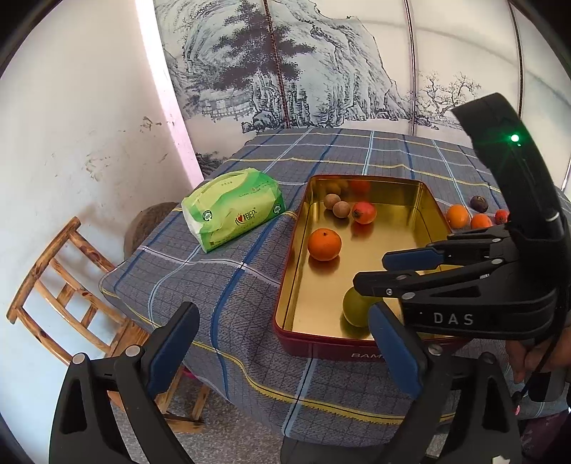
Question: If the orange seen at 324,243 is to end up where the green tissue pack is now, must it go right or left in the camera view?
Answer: left

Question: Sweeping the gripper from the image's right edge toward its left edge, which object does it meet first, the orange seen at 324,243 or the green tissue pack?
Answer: the orange

